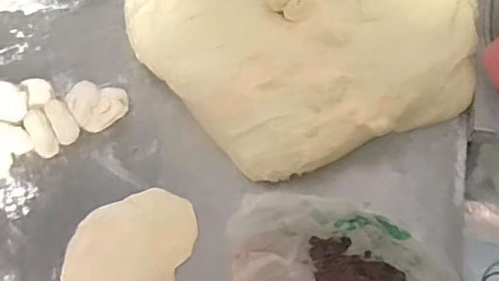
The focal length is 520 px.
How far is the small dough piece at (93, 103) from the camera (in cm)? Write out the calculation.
Edges: (64, 99), (128, 99)
Actual size: about 8.9 cm
Apparent size = 128 - 64 = 64 px
Distance from the camera = focal length * actual size / apparent size = 520 * 8.9 / 64 = 72.3 cm
